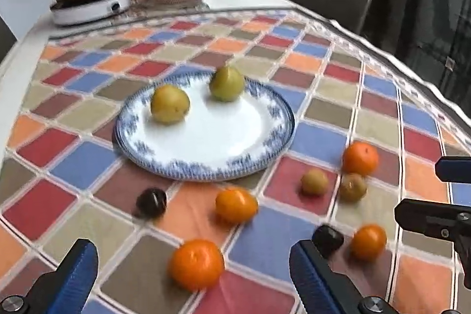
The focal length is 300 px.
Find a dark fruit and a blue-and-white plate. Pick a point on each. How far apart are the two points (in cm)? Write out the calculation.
Dark fruit: pixel (152, 204), depth ≈ 25.8 cm
Blue-and-white plate: pixel (234, 139), depth ≈ 34.6 cm
Difference across the image ≈ 10.4 cm
Depth difference = 34.6 − 25.8 = 8.8 cm
Distance = √(difference across the image² + depth difference²) = √(10.4² + 8.8²) = 13.6 cm
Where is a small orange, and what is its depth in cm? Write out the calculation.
Position in the image: (198, 261)
Edges: (178, 283), (216, 245)
Apparent size = √((216 − 178)² + (283 − 245)²) = 54 px
Actual size ≈ 3.9 cm
Distance from the camera = focal length × actual size / apparent size = 300 × 3.9 / 54 = 21.7 cm
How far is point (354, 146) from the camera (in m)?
0.286
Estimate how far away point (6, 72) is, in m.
0.561
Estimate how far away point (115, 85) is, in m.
0.462
